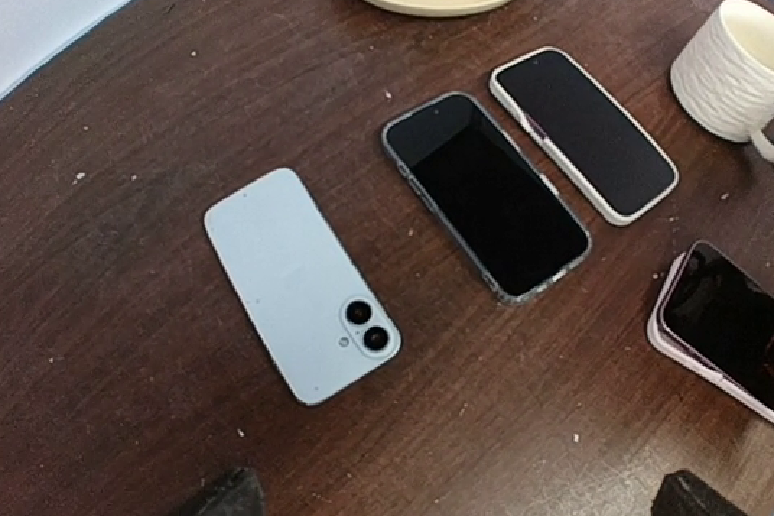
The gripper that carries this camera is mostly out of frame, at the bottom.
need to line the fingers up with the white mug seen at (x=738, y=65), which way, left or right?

Right

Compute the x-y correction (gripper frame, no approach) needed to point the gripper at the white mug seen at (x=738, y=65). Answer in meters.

0.208 meters to the right, 0.089 meters up

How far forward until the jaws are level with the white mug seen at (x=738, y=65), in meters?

0.274 meters

